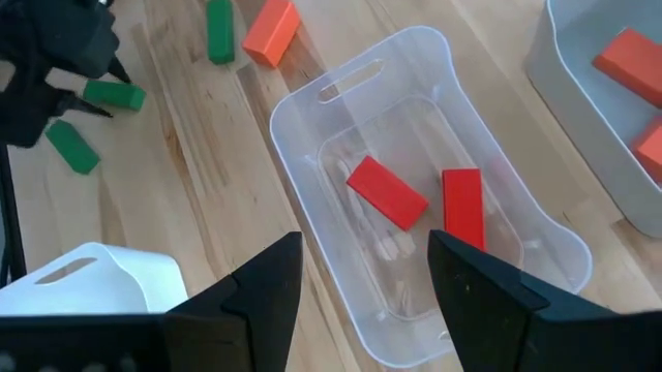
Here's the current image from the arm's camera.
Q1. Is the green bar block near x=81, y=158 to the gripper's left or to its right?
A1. left

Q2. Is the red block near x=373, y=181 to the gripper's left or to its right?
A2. right

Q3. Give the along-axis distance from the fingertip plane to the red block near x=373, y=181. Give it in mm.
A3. ~154 millimetres

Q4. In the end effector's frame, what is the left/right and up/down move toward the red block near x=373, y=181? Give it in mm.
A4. right: 18 millimetres, then down: 33 millimetres

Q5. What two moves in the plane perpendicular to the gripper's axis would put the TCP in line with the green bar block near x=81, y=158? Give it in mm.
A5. left: 303 millimetres, then down: 47 millimetres

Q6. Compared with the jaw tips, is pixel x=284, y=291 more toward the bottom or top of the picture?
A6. bottom

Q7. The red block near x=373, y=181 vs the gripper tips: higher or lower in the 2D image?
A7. higher

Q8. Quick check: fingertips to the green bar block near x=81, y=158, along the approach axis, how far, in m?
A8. ~0.269 metres

